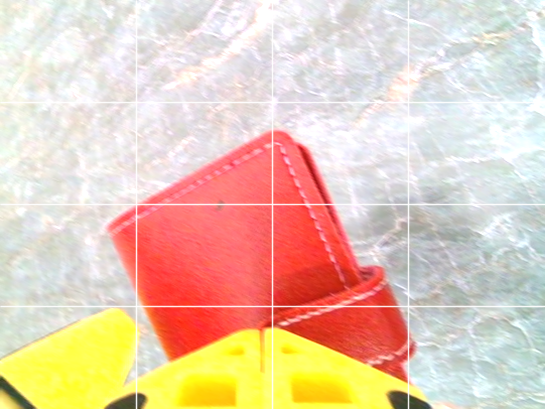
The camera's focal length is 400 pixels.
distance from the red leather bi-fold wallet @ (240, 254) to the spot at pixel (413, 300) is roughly 138 mm
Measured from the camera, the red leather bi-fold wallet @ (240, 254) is 105 mm away.
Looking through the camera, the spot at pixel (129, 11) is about 339 mm away.
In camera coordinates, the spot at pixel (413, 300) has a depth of 209 mm.
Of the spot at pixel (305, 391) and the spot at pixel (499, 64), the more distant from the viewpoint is the spot at pixel (499, 64).
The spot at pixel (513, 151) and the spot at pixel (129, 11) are 319 mm apart.
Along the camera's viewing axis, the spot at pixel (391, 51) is 216 mm out.
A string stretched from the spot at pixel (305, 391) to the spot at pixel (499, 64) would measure 184 mm.
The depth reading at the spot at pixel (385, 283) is 98 mm.
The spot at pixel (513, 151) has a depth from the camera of 185 mm.
